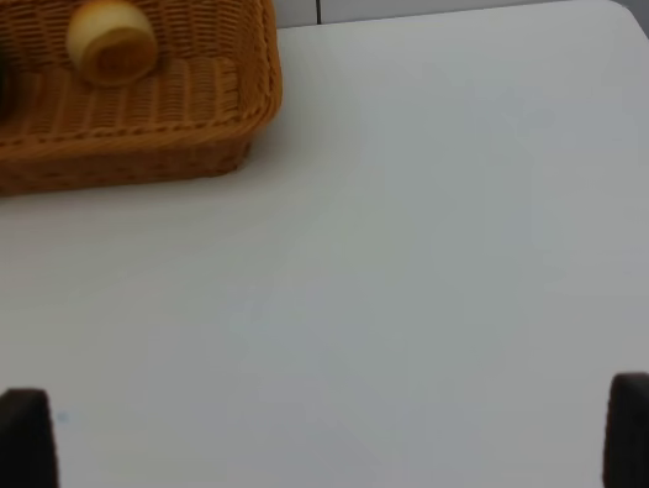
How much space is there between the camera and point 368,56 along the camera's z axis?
62.5cm

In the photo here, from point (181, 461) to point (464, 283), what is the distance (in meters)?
0.195

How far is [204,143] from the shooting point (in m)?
0.482

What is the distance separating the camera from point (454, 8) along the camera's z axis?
67.0 centimetres

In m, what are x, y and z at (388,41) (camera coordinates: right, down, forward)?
(0.054, -0.173, 0.637)

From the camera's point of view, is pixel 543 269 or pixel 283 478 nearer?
pixel 283 478

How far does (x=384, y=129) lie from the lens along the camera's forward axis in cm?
56.0

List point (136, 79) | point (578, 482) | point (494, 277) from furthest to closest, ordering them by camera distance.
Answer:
point (136, 79) → point (494, 277) → point (578, 482)

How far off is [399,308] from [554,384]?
96mm

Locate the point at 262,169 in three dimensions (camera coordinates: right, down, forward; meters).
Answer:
(-0.045, -0.054, 0.535)

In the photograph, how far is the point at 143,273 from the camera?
0.473 m

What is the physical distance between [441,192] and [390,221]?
0.045 m

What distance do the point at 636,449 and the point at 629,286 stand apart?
1.204 feet

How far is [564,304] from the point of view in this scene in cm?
44.4

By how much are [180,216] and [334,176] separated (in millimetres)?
112

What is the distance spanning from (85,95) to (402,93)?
262mm

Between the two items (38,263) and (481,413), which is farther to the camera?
(38,263)

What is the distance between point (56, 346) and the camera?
0.439m

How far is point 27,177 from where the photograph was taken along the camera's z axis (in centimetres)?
50.9

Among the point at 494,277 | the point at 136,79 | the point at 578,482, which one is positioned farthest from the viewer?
the point at 136,79

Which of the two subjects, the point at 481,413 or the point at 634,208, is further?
the point at 634,208

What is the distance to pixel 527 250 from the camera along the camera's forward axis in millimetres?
474

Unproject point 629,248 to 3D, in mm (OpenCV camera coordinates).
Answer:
(189, 3, 471)
